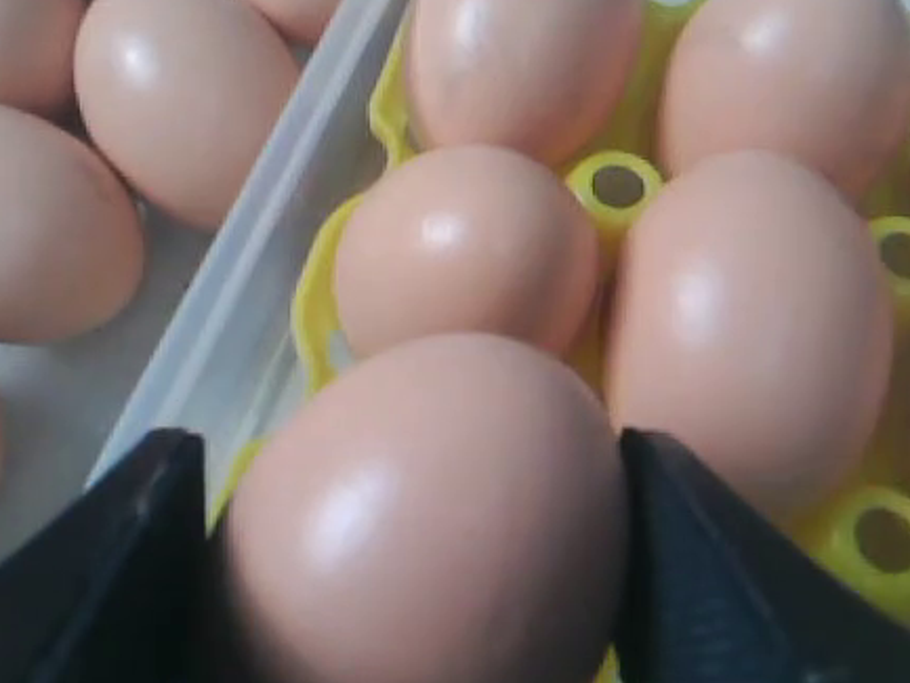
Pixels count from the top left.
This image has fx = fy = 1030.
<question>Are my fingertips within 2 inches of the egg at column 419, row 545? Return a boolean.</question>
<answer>True</answer>
